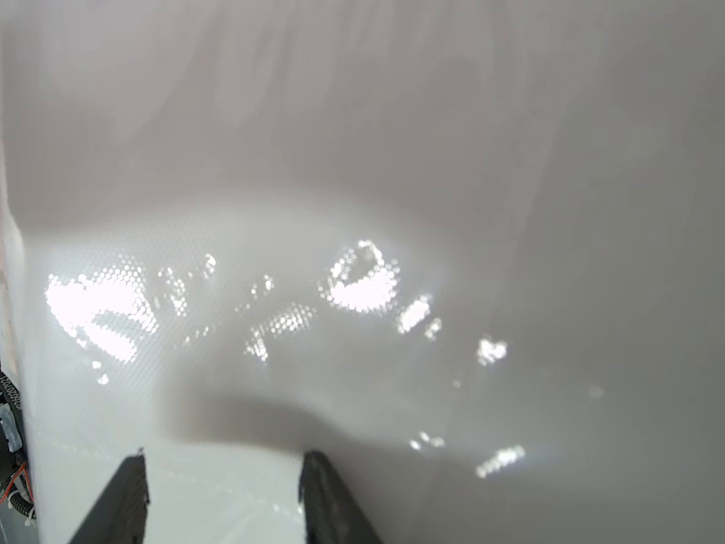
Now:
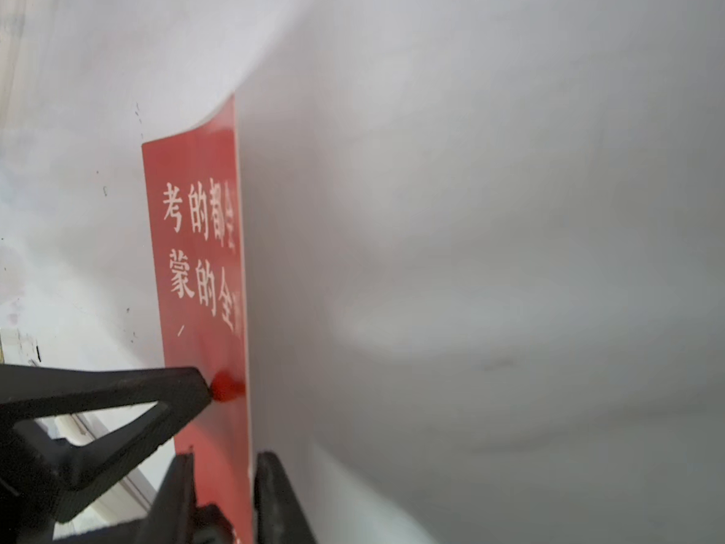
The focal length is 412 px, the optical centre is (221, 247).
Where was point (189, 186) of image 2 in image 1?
out of view
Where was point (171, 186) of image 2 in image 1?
out of view
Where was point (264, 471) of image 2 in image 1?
on the gripper
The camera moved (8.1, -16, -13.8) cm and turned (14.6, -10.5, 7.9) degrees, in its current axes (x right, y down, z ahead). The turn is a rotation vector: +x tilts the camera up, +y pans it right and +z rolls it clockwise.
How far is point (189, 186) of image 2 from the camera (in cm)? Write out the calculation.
Same point in image 1: out of view, so can't triangulate
Depth ≈ 11.2 cm
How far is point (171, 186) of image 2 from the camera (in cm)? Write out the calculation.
Same point in image 1: out of view, so can't triangulate
Depth ≈ 12.1 cm
